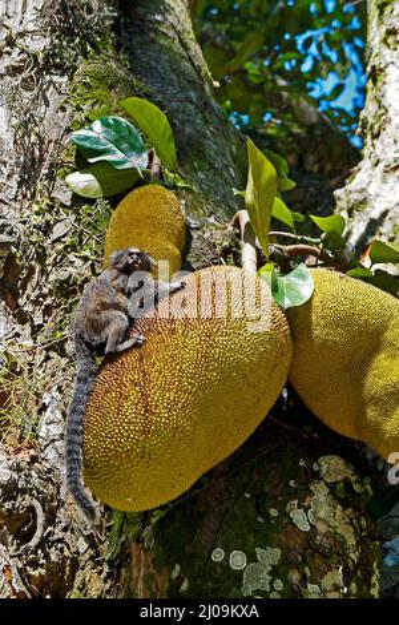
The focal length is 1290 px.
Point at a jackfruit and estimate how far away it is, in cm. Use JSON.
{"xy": [186, 390], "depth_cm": 171.4}
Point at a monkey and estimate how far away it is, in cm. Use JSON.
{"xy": [111, 335], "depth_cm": 178.5}
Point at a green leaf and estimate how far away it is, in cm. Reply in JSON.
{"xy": [260, 193], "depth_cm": 196.0}
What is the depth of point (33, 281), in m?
2.034
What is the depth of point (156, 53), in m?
2.490
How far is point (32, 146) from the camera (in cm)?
216.1
